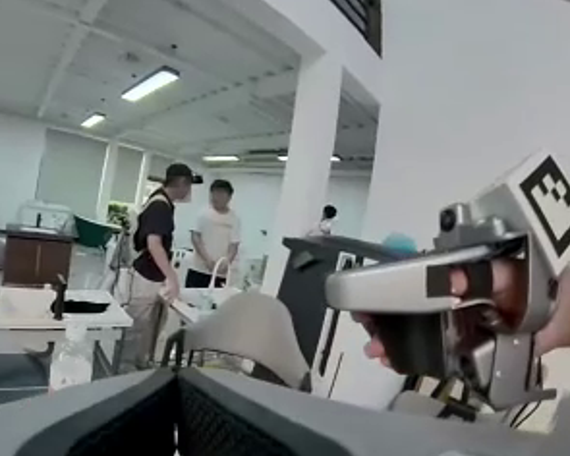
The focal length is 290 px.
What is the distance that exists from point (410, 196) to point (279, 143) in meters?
3.359

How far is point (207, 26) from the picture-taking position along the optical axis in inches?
84.55

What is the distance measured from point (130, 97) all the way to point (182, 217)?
3015mm

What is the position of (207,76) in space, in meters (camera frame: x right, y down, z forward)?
(-0.753, -1.668, 2.901)

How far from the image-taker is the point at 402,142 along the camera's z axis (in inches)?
107.29

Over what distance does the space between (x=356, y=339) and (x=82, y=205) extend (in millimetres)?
5461

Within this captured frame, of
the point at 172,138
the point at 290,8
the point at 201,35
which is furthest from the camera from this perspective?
the point at 172,138

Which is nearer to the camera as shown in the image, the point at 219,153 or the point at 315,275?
the point at 315,275

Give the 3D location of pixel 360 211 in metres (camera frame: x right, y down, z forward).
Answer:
(1.406, -0.300, 5.700)

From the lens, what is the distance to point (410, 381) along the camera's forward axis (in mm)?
1776

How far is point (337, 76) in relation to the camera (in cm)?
220.3

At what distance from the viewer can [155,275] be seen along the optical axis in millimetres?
1875

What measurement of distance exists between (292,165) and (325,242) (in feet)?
2.967

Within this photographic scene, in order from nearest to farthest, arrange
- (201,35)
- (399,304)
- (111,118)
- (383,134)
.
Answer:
(399,304)
(201,35)
(383,134)
(111,118)

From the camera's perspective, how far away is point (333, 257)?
1402 mm

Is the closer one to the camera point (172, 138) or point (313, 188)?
point (313, 188)

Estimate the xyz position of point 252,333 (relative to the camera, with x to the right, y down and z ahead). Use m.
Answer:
(-0.118, 0.429, 1.164)

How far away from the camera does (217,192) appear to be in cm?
278.2

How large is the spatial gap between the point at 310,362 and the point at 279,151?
485.2 cm

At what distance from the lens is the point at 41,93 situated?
133.02 inches

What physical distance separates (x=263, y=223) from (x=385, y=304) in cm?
610.4

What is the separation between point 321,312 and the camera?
54.73 inches

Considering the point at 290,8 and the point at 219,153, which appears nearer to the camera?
the point at 290,8
